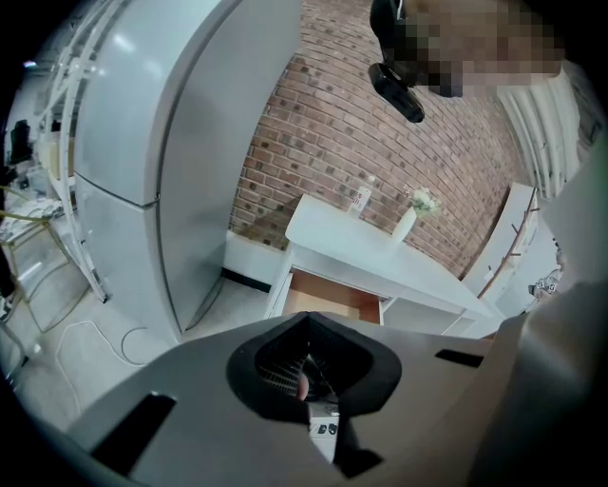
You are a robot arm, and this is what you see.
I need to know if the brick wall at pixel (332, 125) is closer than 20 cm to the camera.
nope
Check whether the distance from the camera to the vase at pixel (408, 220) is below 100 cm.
yep
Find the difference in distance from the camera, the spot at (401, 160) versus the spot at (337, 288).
The depth gap between the spot at (337, 288) and the farther spot at (401, 160) is 30.3 cm.
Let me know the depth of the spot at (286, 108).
Seen from the camera, the spot at (286, 108) lies at a depth of 56.0 cm.
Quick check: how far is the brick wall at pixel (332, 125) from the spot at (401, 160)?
The distance separating the brick wall at pixel (332, 125) and the spot at (401, 160) is roughly 42.9 cm.
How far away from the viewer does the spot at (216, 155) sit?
Looking through the camera, the spot at (216, 155) is about 37.8 cm away.
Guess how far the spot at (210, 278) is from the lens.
The spot at (210, 278) has a depth from the camera of 71.8 cm.
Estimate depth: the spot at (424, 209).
The estimated depth of the spot at (424, 209) from the camera is 60.0 cm.
